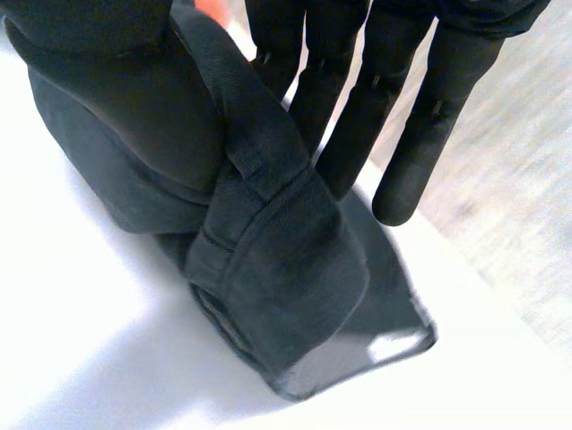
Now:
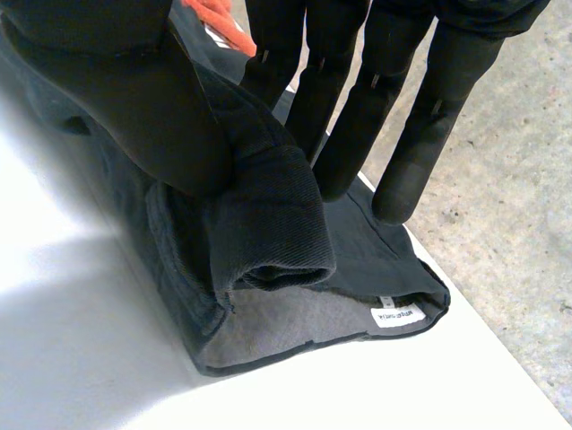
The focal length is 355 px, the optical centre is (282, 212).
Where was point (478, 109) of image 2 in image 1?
[488, 101]
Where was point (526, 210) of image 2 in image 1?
[540, 201]
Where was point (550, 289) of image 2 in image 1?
[567, 277]
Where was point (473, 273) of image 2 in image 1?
[492, 262]
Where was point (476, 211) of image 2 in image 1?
[491, 203]
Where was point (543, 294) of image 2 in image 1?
[561, 282]
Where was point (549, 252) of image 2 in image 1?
[564, 242]
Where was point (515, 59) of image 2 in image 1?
[525, 47]
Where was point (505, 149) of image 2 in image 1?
[517, 141]
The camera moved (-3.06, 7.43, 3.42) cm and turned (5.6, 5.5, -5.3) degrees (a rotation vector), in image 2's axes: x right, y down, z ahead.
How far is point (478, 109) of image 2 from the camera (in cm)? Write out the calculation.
Match in image 1: (488, 101)
Lens distortion: small
With the camera's turn undone = (488, 101) rotated by (-5.6, -5.5, 5.3) degrees = (448, 159)
Disparity in y = 159 - 109 = 50 px
Pixels from centre = 159 - 212 = -53 px
Depth = (focal length * move down - pixels from centre * move ahead) / disparity = (355 * 7.43 - (-53) * 3.42) / 50 = (2637.65 - (-181.26)) / 50 = 2818.91 / 50 = 56.4 cm
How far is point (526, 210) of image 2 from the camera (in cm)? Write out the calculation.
Match in image 1: (540, 201)
Lens distortion: small
With the camera's turn undone = (540, 201) rotated by (-5.6, -5.5, 5.3) degrees = (491, 256)
Disparity in y = 256 - 210 = 46 px
Pixels from centre = 256 - 212 = 44 px
Depth = (focal length * move down - pixels from centre * move ahead) / disparity = (355 * 7.43 - 44 * 3.42) / 46 = (2637.65 - 150.48) / 46 = 2487.17 / 46 = 54.1 cm
